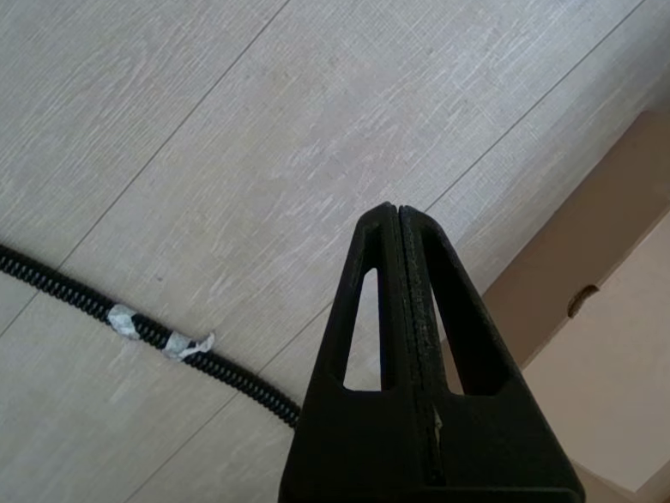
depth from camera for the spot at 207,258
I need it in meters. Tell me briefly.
Its depth is about 0.514 m.
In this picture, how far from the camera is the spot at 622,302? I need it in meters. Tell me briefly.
It's roughly 0.513 m from the lens.
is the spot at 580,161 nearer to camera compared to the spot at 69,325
yes
